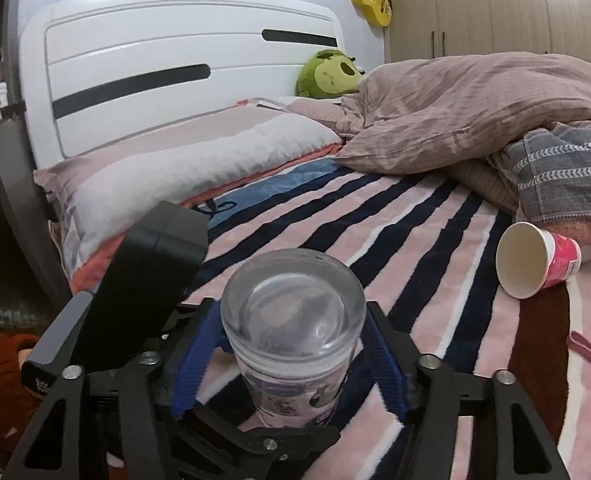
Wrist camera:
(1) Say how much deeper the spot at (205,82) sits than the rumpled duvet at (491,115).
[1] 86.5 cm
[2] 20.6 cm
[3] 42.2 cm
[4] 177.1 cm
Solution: [3] 42.2 cm
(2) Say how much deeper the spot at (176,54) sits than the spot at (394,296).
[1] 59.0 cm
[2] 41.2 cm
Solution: [2] 41.2 cm
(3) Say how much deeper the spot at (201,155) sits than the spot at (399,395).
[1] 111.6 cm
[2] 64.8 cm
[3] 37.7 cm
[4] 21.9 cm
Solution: [3] 37.7 cm
